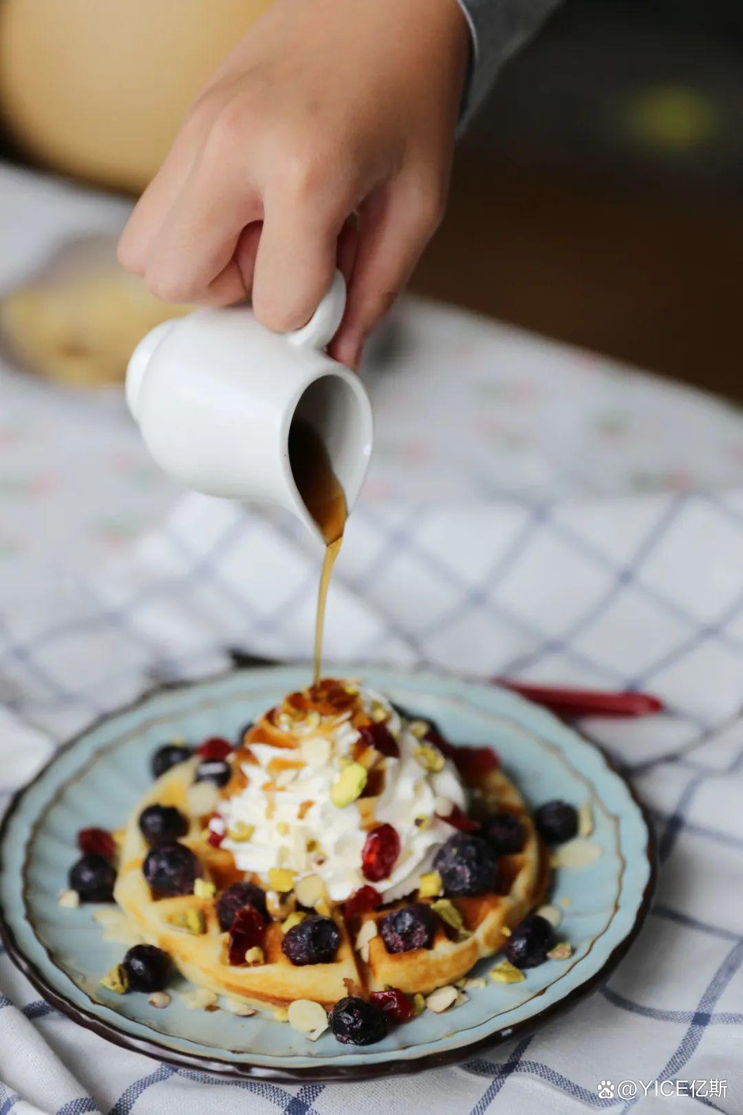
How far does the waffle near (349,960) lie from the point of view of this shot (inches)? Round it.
Estimated at 20 inches.
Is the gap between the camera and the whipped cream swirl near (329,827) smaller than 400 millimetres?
No
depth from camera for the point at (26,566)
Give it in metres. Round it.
Close to 0.72 metres.
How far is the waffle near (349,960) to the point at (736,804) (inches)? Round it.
6 inches
